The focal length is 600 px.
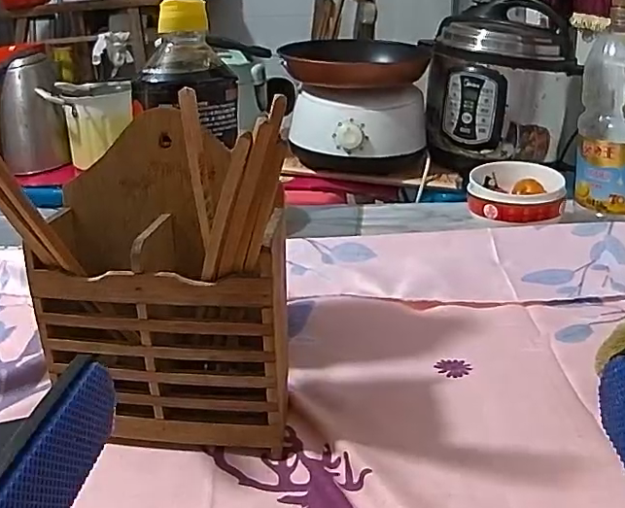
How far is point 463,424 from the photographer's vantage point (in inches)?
14.15

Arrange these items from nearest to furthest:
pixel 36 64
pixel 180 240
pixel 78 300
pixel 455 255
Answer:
pixel 78 300, pixel 180 240, pixel 455 255, pixel 36 64

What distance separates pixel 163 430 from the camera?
1.132 feet

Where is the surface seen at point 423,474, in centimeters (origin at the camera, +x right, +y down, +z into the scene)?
(6.0, 12.6, 31.8)

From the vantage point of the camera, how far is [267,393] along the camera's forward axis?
33.3 centimetres

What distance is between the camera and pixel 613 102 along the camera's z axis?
674 mm

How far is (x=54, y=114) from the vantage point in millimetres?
1013

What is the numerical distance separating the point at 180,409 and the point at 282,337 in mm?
78

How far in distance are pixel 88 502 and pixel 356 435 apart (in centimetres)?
16.4

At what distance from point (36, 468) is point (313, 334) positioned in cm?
39.7

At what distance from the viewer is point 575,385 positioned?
1.262ft

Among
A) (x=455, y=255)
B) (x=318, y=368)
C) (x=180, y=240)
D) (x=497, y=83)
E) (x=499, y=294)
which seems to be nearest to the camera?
(x=180, y=240)

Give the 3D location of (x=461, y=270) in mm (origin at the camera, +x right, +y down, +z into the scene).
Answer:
(143, 17, 567)

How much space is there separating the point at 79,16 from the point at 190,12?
1.924 meters

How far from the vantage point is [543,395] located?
379mm

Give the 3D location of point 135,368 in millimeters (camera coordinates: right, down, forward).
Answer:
(-103, 68, 334)

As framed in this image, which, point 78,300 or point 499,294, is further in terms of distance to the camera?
point 499,294

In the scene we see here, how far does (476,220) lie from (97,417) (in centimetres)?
61.0

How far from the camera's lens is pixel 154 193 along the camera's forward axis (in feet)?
1.179

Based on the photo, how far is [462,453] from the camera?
1.093 feet

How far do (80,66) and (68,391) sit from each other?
2.217m

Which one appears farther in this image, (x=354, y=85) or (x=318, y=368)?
(x=354, y=85)

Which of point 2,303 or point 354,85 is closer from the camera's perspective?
point 2,303
